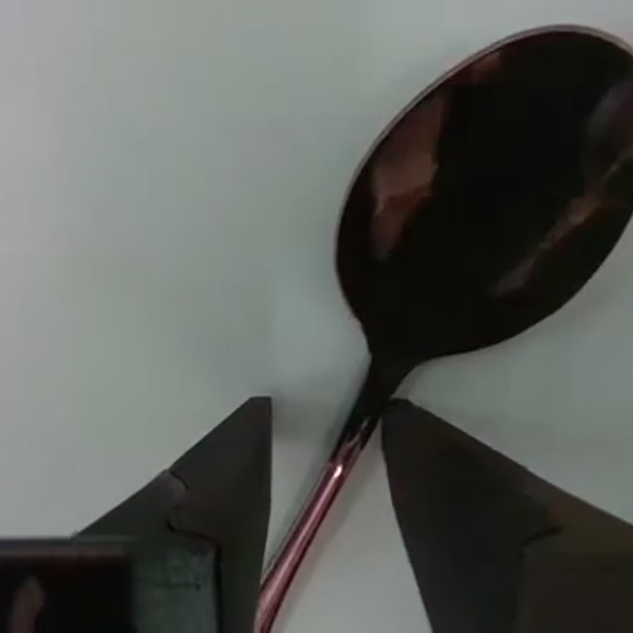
The dark spoon at (496, 185) sideways from the fingers: how far? Give it in mm. A rough figure will do.

24 mm right.

What is the up/down distance the TCP must travel in the tool frame to align with the dark spoon at (496, 185)? Give it in mm. A rough figure will do.

45 mm up.

